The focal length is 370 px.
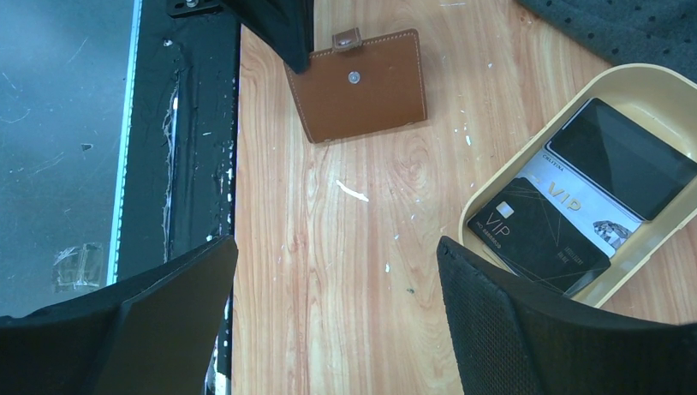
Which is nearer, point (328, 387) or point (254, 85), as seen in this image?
point (328, 387)

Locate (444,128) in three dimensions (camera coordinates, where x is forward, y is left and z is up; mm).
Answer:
(314, -82, 59)

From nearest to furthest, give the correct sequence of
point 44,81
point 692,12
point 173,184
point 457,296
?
point 457,296 → point 692,12 → point 173,184 → point 44,81

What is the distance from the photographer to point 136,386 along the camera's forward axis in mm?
82

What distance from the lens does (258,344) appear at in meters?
0.31

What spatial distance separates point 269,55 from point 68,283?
29.9 cm

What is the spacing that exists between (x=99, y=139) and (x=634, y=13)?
1.649ft

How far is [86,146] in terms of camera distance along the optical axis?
387 millimetres

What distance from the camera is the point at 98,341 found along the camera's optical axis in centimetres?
7.0

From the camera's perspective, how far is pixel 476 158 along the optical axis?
0.30 metres

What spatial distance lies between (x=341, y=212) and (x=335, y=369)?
127 mm

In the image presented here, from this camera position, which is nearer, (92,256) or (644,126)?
(644,126)

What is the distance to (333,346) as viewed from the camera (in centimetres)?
29.7

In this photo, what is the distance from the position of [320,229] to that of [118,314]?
244mm

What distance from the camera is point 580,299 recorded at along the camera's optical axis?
10.07 inches

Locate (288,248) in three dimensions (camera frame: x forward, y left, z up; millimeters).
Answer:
(321, 52, -45)

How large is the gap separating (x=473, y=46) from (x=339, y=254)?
0.707 feet

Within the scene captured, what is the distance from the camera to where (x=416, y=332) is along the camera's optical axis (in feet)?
0.94

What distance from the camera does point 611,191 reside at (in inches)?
10.51

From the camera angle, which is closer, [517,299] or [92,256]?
[517,299]

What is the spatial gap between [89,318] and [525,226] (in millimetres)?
273

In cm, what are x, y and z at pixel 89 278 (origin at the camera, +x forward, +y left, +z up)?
(35.4, 25.1, -7.9)

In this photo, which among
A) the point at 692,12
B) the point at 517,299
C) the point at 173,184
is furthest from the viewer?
the point at 173,184
